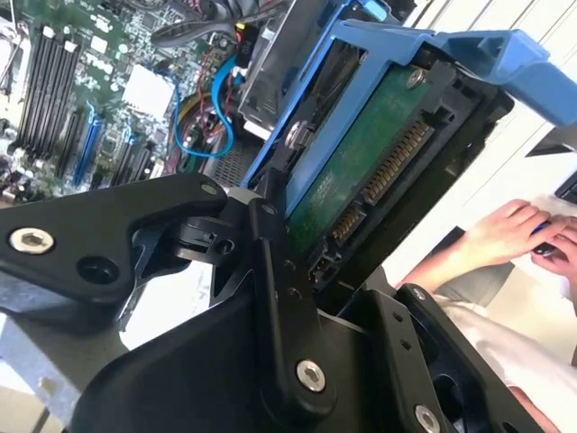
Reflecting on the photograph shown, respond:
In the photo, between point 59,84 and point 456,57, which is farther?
point 59,84

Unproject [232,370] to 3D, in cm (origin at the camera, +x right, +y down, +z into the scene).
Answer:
(-1.0, 2.9, 6.7)

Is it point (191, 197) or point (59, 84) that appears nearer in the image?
point (191, 197)

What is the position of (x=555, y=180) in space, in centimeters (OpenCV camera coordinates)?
(43.2, -5.4, 56.8)

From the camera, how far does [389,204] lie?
9.8 cm

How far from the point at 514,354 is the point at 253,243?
0.823 metres

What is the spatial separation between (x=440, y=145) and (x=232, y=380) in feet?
0.236

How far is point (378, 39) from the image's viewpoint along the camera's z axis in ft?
0.390

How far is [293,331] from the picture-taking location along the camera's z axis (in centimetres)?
7.2

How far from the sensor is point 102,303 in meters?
0.063

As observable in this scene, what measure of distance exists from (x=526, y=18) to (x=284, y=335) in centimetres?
45.6

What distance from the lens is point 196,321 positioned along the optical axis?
0.240ft

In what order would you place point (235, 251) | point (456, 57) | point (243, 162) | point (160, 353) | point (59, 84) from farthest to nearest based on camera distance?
point (59, 84), point (243, 162), point (235, 251), point (456, 57), point (160, 353)

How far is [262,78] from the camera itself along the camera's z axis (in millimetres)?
262

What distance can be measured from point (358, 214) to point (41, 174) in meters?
0.456

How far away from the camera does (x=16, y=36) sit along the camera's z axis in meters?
0.349

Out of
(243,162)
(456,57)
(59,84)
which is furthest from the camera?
(59,84)

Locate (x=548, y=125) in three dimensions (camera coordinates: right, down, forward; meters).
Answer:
(0.323, -0.110, 0.436)

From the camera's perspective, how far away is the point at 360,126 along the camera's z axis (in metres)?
0.112

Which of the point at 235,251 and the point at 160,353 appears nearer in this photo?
the point at 160,353

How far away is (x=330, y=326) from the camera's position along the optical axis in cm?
9.2

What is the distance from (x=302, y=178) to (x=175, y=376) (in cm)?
8.6

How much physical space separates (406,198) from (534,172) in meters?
0.582
